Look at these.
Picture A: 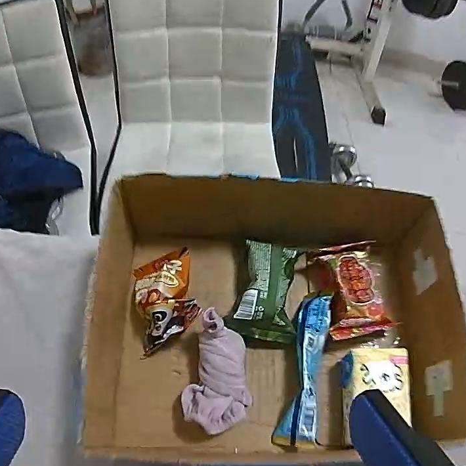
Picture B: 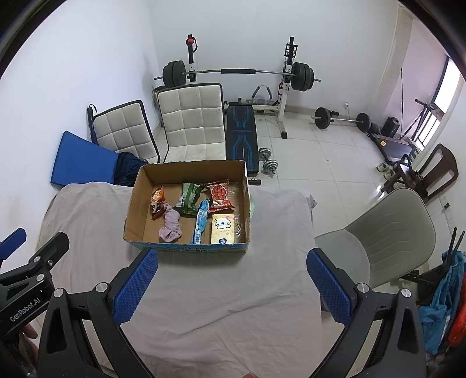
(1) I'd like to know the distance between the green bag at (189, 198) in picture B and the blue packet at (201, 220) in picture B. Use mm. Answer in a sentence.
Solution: The 3D distance between the green bag at (189, 198) in picture B and the blue packet at (201, 220) in picture B comes to 76 mm.
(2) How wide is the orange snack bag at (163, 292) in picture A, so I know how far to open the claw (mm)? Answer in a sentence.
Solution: The width across the orange snack bag at (163, 292) in picture A works out to 53 mm.
